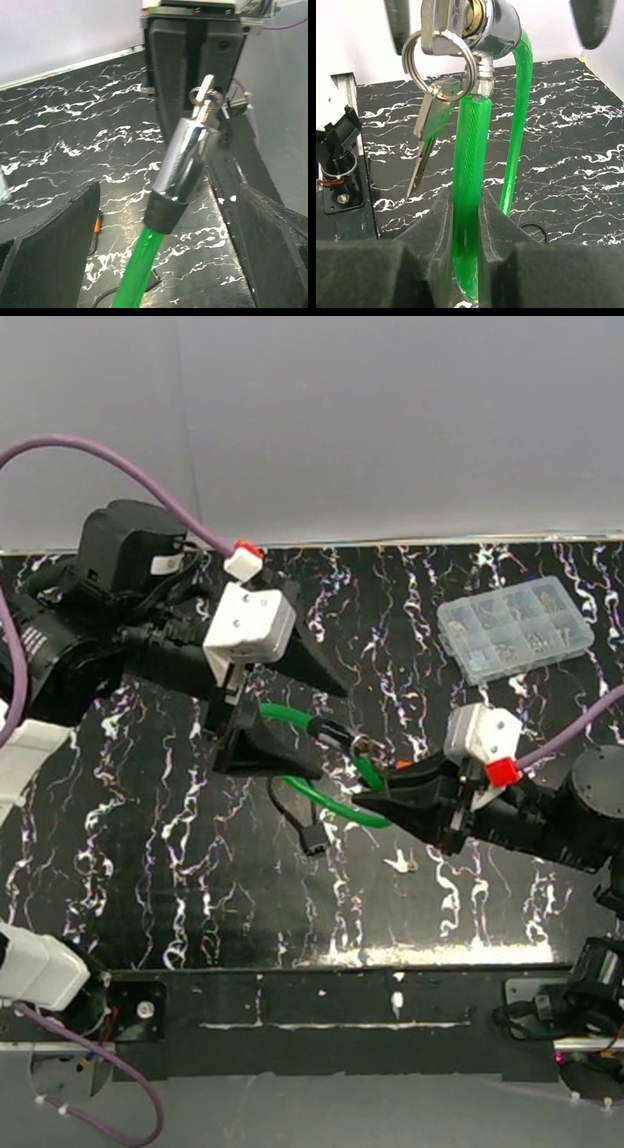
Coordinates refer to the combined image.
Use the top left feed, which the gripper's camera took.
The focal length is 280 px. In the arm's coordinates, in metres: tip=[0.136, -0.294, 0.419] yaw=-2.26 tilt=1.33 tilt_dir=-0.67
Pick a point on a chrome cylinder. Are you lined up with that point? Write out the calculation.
Chrome cylinder: at (183, 158)
Where the gripper would land if it went straight down: (180, 262)
Offset right in the image ≈ 0.010 m
Offset up in the image ≈ 0.007 m
Image right, in the arm's axes = (cos(yaw), sin(yaw)) = (cos(-2.26), sin(-2.26)) = (-0.636, -0.772)
Image up, in the arm's axes = (-sin(yaw), cos(yaw)) = (0.772, -0.636)
Move = offset right × image right + offset up × image up = 0.010 × (-0.636, -0.772) + 0.007 × (0.772, -0.636) = (-0.001, -0.012) m
Target = tip + move = (0.136, -0.294) + (-0.001, -0.012) = (0.135, -0.306) m
Length of the move = √((-0.001)² + (-0.012)²) = 0.012 m
Lined up (within 0.02 m)? 0.012 < 0.02, so yes
